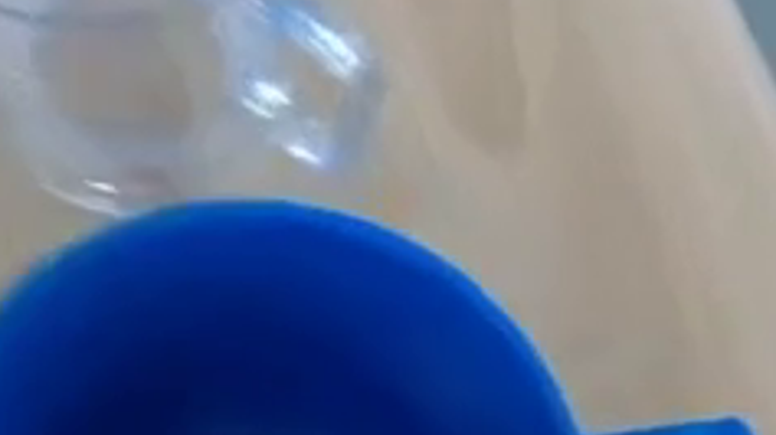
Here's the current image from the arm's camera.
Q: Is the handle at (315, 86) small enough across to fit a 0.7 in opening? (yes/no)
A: no
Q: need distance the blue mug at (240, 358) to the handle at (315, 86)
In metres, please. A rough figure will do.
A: 0.11 m
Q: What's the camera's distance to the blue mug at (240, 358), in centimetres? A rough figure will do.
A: 16 cm
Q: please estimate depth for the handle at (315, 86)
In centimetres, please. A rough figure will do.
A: 25 cm
